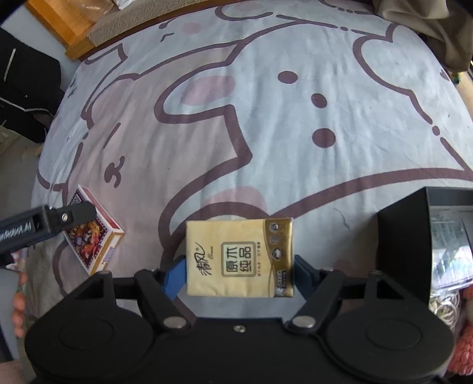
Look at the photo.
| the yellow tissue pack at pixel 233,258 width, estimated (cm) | 6.1 |
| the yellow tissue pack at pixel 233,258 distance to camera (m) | 0.121 |
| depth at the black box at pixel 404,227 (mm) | 109 |
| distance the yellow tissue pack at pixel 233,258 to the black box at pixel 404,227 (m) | 0.109 |
